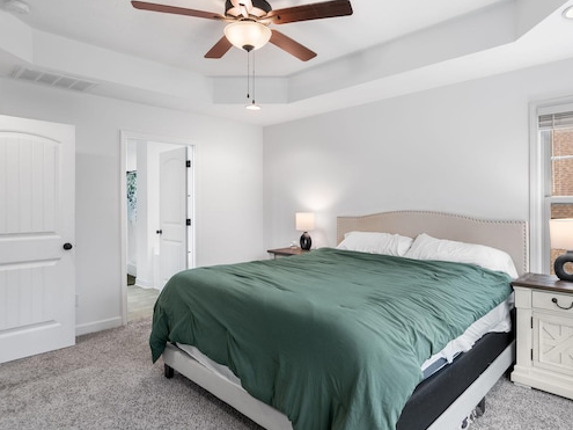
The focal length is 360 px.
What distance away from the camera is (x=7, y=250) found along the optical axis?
3178mm

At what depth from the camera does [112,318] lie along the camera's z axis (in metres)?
4.00

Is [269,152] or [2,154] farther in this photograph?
[269,152]

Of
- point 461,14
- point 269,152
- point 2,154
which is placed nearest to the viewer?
point 461,14

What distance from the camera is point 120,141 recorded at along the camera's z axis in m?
4.02

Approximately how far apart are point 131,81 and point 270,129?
2106mm

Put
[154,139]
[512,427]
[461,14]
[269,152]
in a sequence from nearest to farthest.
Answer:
[512,427] → [461,14] → [154,139] → [269,152]

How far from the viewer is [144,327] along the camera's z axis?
3928 mm

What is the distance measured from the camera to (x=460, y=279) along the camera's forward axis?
7.69 feet

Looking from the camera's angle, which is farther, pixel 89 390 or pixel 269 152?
pixel 269 152

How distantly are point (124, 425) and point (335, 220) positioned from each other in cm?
299

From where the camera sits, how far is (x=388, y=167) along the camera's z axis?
12.7 feet

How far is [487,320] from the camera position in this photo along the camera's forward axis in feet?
7.29

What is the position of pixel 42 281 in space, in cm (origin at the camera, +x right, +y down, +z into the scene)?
(-208, 56, 334)

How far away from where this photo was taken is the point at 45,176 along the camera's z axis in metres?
3.36

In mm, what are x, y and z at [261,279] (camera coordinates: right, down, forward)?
(-155, 416, 2369)

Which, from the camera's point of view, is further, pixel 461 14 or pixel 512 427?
pixel 461 14

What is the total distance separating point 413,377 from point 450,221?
2203 mm

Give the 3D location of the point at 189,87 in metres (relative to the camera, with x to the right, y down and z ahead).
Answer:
(-1.03, -1.37, 3.97)

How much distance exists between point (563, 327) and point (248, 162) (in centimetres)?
408

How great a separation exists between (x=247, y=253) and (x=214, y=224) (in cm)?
68

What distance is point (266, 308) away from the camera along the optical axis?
190cm

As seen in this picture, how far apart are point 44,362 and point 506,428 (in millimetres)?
3402
